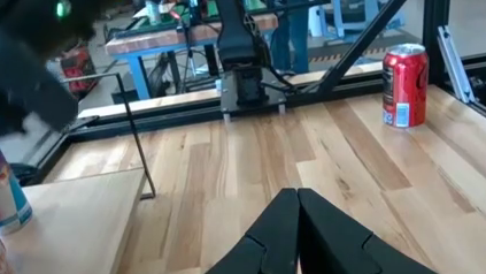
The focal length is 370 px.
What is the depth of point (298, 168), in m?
0.536
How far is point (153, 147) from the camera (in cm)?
66.3
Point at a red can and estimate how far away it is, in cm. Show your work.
Pixel: (406, 58)
Edge pixels: (405, 44), (405, 127)
Apparent size = 127 - 44 = 83 px
Physical size ≈ 12.6 cm
Depth = focal length × physical size / apparent size = 370 × 12.6 / 83 = 56.2 cm
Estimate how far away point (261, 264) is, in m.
0.063
